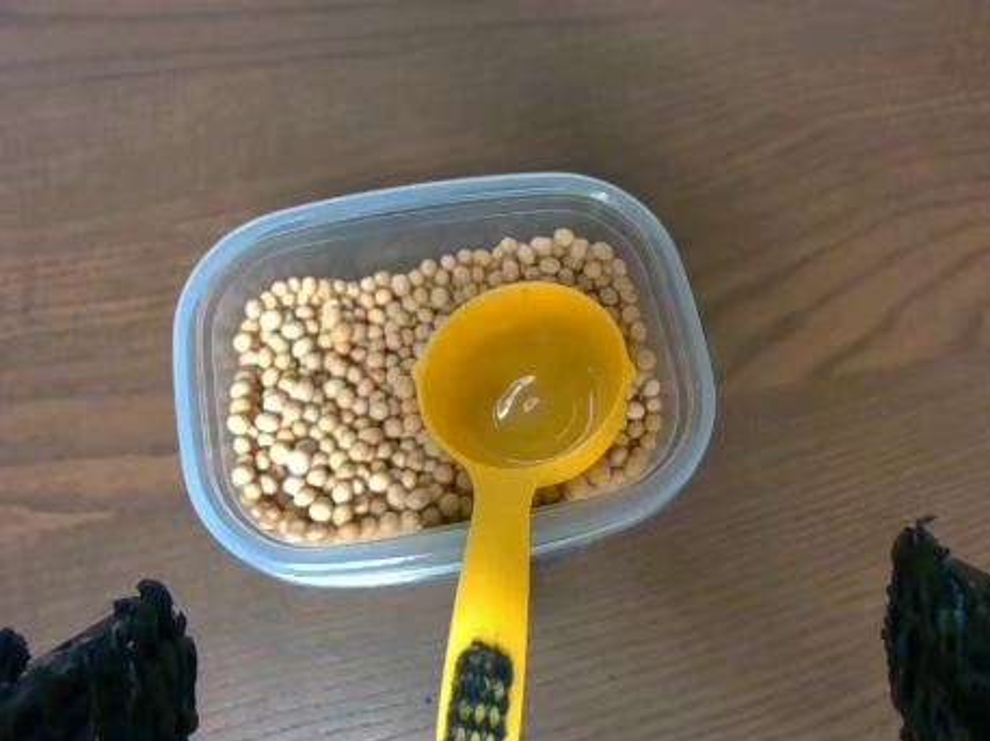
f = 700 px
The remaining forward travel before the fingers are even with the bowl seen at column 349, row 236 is 15.9 cm.
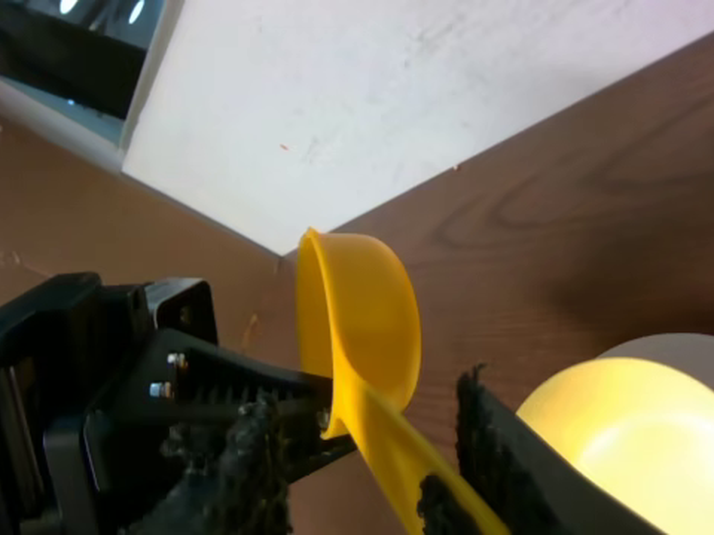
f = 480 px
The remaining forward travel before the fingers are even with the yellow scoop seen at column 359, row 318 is 5.1 cm.
